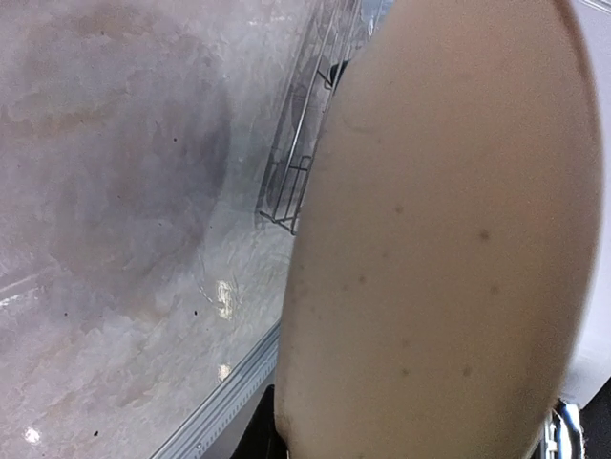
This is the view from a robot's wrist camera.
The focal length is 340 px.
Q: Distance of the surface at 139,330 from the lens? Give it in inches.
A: approx. 9.9 inches
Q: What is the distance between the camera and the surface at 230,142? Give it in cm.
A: approx. 28.8 centimetres
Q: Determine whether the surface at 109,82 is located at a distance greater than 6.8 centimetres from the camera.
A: yep
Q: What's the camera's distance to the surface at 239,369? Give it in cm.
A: approx. 48.2 centimetres
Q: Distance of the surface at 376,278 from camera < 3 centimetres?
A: nope
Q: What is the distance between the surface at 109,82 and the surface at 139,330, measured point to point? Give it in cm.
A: approx. 19.4 centimetres
